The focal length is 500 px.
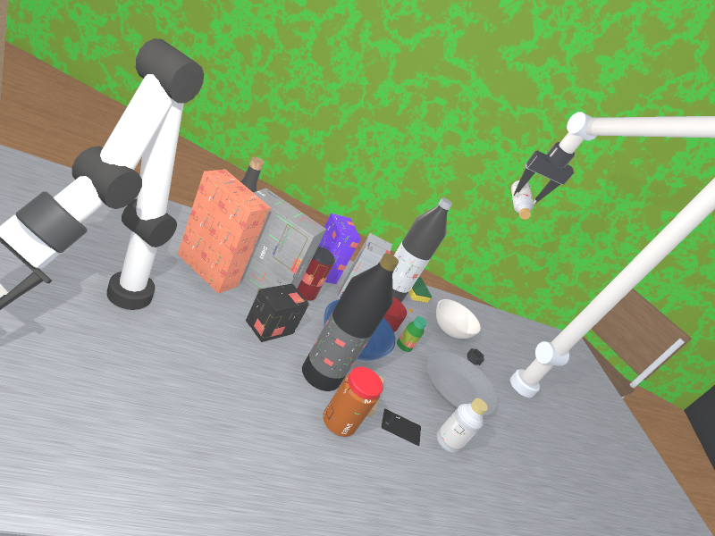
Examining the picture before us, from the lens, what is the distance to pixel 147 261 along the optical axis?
895mm

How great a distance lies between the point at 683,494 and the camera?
4.116ft

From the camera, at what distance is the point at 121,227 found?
3.629ft

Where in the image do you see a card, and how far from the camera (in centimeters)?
(401, 427), 100.4 centimeters

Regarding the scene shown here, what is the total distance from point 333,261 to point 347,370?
283 millimetres

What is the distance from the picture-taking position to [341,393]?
88.1cm

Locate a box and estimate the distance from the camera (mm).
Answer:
(276, 312), 975 mm

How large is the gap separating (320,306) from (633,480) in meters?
0.871

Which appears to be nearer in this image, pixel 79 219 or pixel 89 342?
pixel 79 219

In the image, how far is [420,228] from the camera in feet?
4.098

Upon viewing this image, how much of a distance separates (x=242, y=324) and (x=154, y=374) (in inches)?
8.91

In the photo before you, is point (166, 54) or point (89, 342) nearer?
point (166, 54)

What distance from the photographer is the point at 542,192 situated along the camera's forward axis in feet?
4.590

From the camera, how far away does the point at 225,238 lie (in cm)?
102.1

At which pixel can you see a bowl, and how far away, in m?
[457,320], 1.411 m

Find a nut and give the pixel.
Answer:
(475, 356)

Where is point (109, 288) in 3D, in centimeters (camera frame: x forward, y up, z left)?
(91.8, -3.9, 45.9)

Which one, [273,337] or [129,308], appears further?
[273,337]

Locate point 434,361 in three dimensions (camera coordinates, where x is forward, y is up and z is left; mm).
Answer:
(1204, -227, -188)

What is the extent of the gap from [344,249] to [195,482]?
65.6cm

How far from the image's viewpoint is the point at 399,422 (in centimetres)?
101.0
